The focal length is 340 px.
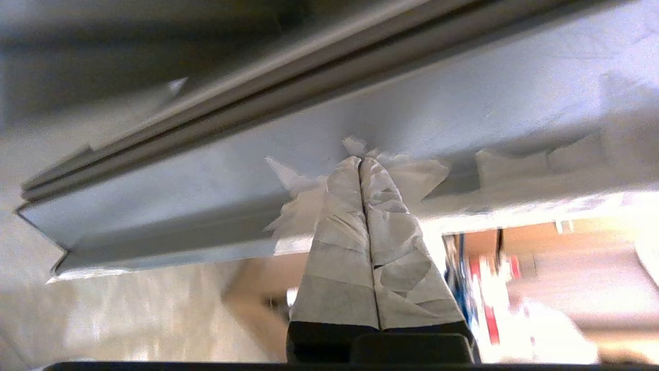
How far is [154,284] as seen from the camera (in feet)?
3.706

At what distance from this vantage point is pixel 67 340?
0.891 m

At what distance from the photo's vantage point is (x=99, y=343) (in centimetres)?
95.3

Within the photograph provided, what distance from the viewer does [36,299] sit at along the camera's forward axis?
0.872 meters

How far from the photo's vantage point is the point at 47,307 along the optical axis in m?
0.885

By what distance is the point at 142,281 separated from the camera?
108.8 cm
